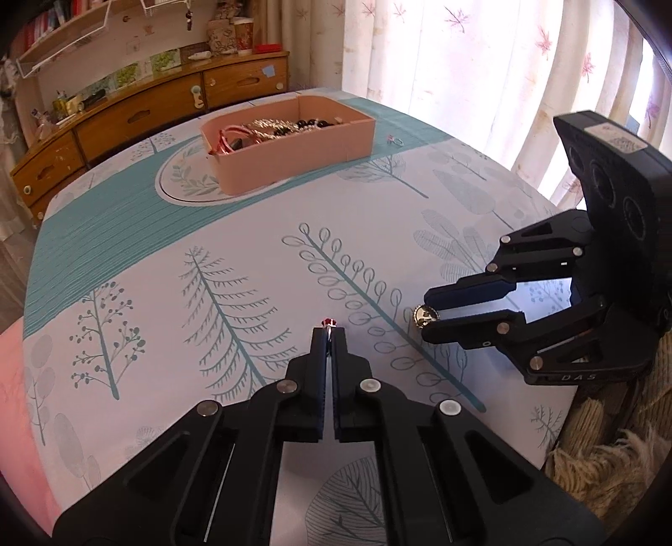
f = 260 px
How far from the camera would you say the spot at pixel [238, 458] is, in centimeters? 4.6 cm
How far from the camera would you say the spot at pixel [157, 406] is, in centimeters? 10.9 cm
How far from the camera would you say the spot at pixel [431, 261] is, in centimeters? 18.6 cm
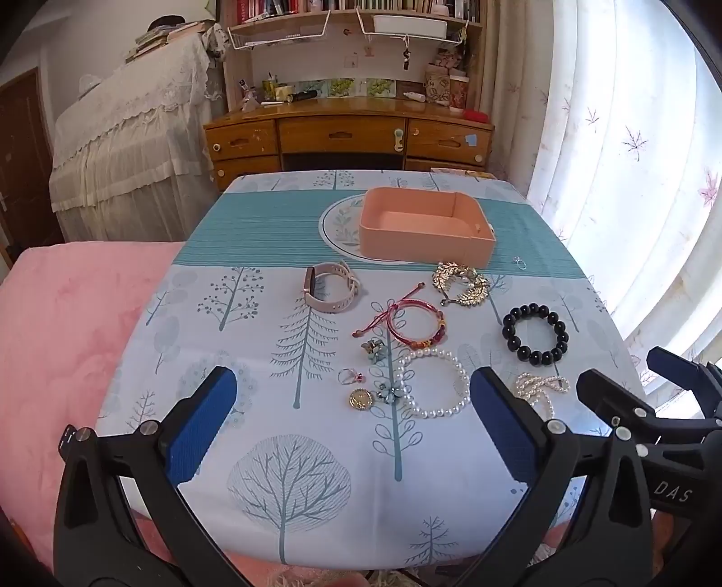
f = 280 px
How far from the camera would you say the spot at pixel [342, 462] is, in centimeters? 18.3 cm
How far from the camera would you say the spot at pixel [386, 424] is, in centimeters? 20.6 cm
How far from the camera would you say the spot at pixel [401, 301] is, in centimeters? 29.6 cm
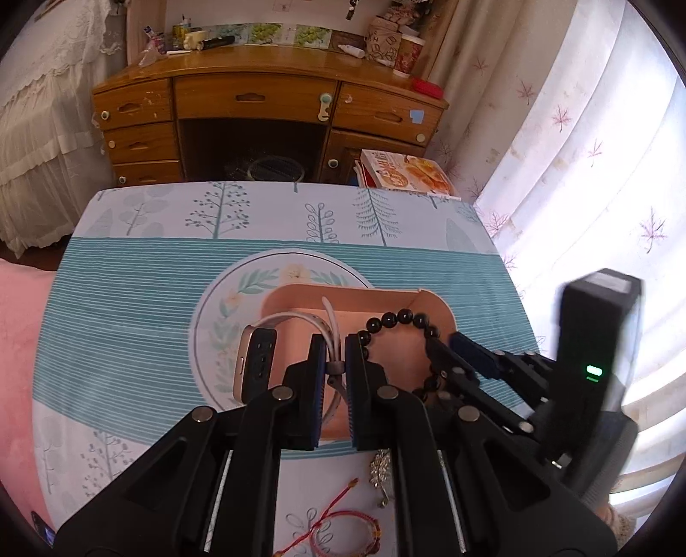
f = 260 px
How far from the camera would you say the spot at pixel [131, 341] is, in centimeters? 19.0 cm
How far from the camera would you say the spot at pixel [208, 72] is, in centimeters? 51.3 cm
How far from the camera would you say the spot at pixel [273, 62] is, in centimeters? 57.3 cm
